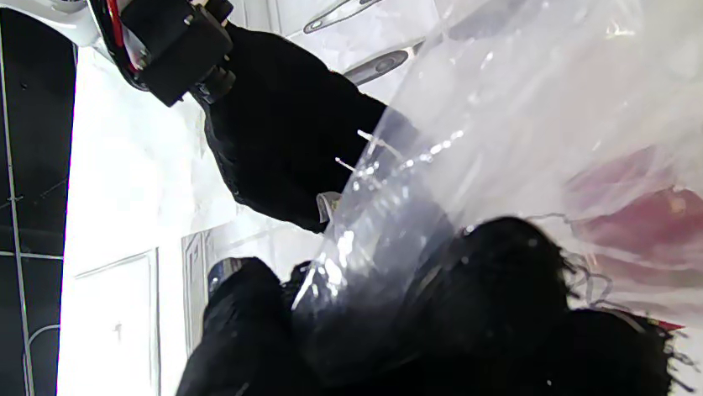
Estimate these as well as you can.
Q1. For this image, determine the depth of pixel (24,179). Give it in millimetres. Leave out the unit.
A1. 1941

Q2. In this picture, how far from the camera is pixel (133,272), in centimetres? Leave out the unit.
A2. 68.7

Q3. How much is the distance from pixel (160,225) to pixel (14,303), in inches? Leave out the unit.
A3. 59.8

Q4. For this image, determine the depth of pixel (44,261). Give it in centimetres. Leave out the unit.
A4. 189.4

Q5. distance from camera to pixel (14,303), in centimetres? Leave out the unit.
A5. 177.4

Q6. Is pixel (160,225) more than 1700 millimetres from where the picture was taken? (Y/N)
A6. N

